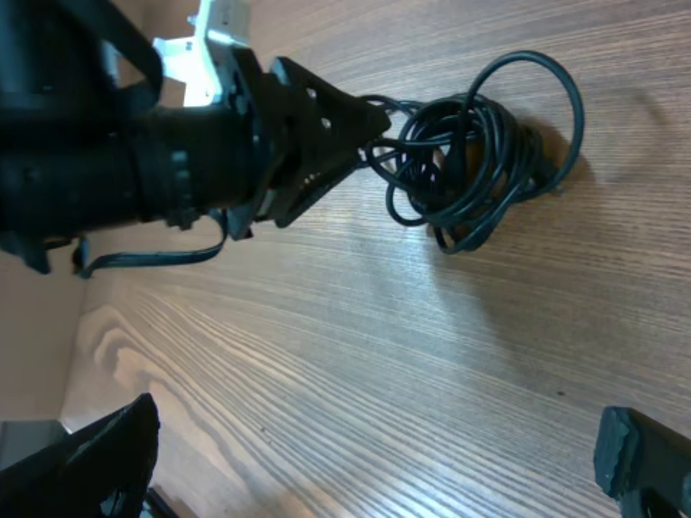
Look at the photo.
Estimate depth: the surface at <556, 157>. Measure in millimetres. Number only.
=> 289
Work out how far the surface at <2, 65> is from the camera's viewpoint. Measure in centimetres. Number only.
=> 18.0
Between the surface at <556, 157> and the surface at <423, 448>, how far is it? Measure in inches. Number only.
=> 8.6
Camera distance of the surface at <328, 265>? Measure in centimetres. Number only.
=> 42.8
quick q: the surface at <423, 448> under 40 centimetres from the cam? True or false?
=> true
